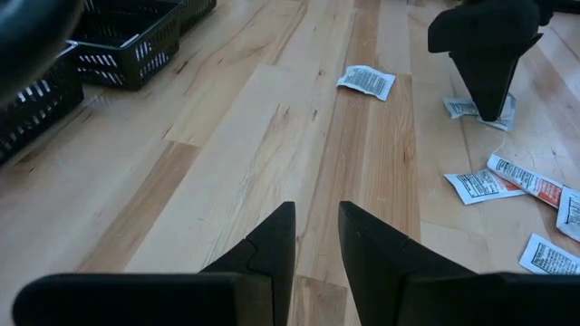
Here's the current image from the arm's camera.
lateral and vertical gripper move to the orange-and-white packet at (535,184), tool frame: right: 182 mm; down: 37 mm
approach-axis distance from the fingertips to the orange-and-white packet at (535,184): 115 mm
